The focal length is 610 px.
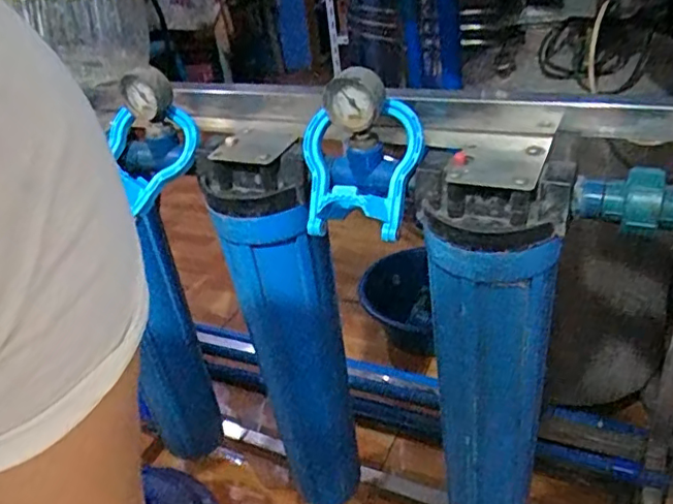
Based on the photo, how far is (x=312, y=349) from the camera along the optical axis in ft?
2.36

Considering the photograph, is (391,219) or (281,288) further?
(281,288)

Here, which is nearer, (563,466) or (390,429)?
(563,466)

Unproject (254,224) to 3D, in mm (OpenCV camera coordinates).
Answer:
(-83, -28, 612)

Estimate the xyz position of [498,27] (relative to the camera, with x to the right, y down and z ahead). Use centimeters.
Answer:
(27.9, -38.8, 104.7)

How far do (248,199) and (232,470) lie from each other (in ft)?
2.75

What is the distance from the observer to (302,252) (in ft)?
2.12

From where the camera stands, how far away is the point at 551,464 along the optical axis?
113.5cm

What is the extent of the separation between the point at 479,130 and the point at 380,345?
1.01 metres

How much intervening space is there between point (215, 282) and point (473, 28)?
3.378 ft

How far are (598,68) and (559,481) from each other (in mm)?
745

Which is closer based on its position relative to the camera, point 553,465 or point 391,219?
point 391,219

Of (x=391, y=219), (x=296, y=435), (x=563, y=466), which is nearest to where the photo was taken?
(x=391, y=219)

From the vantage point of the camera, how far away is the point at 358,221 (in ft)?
5.89

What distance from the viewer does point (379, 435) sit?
4.337 feet

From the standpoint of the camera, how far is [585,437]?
3.474ft

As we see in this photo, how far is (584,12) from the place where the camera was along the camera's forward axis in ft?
2.86

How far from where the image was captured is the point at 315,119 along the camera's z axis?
1.894 feet

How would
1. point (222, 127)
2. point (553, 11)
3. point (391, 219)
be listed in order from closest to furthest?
point (391, 219)
point (222, 127)
point (553, 11)

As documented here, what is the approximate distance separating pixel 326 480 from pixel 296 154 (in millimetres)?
483

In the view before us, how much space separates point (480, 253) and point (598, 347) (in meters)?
0.72

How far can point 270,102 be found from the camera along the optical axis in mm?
687

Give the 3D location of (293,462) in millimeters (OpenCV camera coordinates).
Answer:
(-61, 300, 866)
